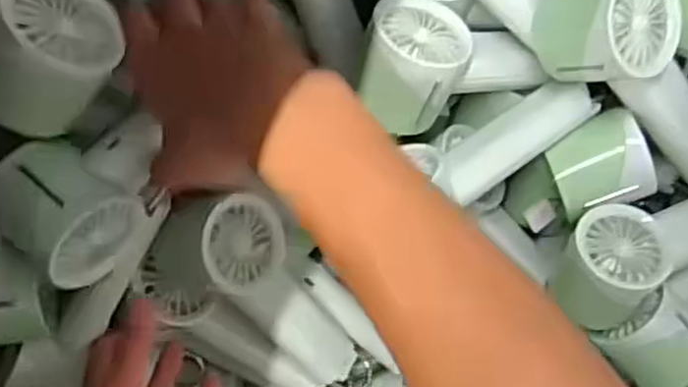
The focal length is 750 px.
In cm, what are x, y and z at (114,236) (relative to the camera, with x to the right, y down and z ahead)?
(-12.9, 2.4, 42.8)

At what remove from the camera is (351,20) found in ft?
1.660

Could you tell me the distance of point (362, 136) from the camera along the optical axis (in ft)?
1.058

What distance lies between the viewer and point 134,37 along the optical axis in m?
0.420

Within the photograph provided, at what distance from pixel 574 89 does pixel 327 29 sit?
165 mm

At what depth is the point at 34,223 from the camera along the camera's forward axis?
0.404 meters

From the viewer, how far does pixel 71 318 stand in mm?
478

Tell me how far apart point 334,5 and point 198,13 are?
107 mm

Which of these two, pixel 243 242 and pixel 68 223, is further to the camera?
pixel 243 242

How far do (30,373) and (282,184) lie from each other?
253 millimetres

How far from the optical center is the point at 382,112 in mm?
461

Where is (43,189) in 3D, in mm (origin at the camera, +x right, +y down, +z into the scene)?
(-158, -2, 403)

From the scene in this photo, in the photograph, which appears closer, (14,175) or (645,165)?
(14,175)

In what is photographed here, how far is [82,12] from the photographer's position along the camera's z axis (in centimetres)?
40.5

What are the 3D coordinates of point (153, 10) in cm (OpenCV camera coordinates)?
(-10.6, -10.2, 43.2)

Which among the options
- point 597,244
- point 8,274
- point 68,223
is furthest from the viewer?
point 597,244

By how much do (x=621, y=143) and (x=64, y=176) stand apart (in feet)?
1.091

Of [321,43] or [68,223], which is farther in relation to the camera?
[321,43]

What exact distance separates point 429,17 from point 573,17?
0.293ft

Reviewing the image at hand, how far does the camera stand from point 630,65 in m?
0.433

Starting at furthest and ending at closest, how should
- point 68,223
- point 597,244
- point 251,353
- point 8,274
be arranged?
point 251,353, point 597,244, point 8,274, point 68,223

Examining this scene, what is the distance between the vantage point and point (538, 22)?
0.480 metres

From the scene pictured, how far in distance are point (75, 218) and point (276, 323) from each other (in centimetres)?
16.7
